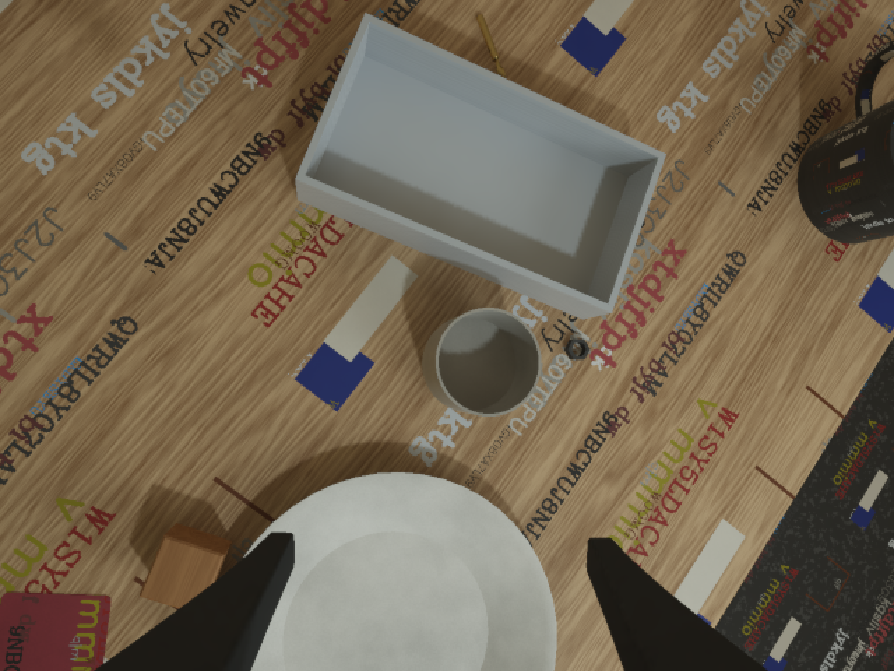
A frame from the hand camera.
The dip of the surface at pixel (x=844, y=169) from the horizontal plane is 89 degrees.
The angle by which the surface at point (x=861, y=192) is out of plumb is 1 degree.
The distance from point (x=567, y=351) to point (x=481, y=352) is 5.6 cm.
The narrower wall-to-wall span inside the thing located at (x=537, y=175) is 9.4 cm.
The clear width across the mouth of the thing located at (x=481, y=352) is 5.6 cm.
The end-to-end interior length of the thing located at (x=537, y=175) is 18.3 cm.
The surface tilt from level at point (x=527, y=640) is 27 degrees.
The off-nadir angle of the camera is 12 degrees.
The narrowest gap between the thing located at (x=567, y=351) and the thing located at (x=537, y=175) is 1.3 cm.
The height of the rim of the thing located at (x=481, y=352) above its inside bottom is 4.3 cm.
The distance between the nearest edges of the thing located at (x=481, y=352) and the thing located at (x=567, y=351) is 3.2 cm.
